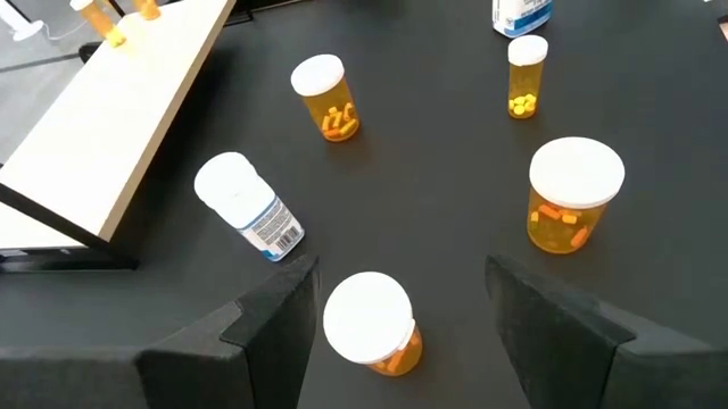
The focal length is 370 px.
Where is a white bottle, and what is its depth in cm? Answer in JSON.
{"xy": [233, 191], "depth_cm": 23.7}
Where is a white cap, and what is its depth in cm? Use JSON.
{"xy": [577, 166], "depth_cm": 19.8}
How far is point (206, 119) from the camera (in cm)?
42.7
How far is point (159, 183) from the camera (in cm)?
38.7
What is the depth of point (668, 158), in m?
0.256
